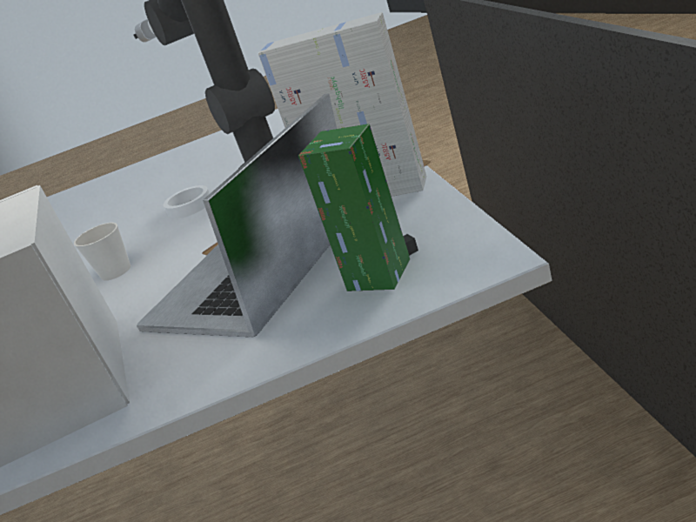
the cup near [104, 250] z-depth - 1.2 m
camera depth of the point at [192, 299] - 1.0 m
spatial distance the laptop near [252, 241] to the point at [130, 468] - 1.2 m
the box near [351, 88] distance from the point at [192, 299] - 0.4 m
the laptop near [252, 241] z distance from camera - 0.9 m
